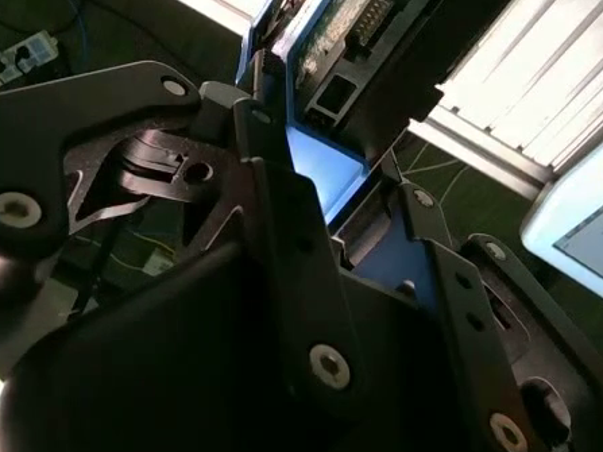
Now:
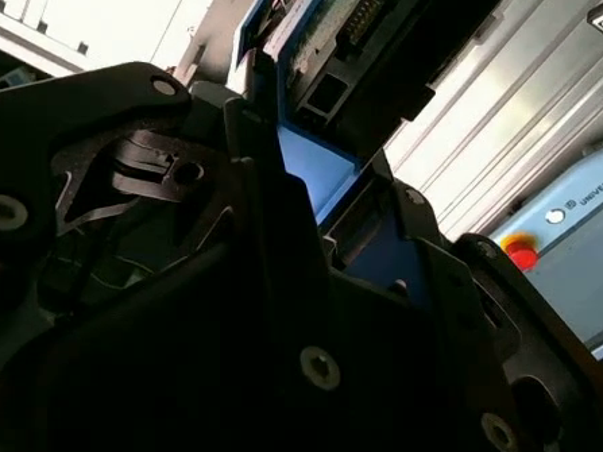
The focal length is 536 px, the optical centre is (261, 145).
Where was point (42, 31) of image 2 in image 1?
out of view
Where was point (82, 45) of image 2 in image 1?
out of view
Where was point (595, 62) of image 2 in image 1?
out of view
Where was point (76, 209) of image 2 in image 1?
on the gripper
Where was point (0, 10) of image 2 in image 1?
out of view
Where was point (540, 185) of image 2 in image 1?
out of view
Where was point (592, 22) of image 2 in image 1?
out of view
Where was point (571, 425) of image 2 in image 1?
on the gripper
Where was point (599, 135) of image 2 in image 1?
out of view
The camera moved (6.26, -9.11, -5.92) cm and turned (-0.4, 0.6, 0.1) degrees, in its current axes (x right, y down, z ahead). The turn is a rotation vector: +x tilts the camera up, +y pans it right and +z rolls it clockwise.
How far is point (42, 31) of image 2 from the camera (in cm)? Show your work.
In image 1: out of view, so can't triangulate
Depth ~ 48.2 cm
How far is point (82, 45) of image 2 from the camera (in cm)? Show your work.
In image 1: out of view, so can't triangulate
Depth ~ 48.7 cm
